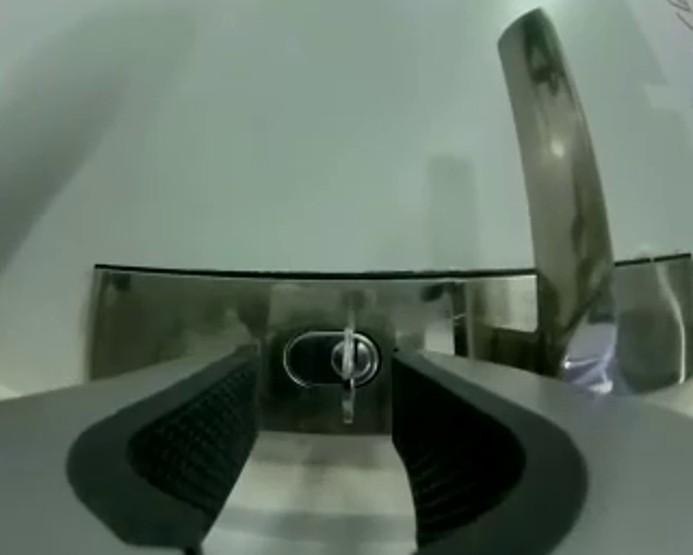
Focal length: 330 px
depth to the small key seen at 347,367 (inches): 5.7
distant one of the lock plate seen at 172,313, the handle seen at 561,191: lock plate
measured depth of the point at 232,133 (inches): 6.4
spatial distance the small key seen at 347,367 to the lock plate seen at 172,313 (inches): 3.5
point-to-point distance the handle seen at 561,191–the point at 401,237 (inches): 3.1
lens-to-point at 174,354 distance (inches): 5.9
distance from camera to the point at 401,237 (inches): 6.2
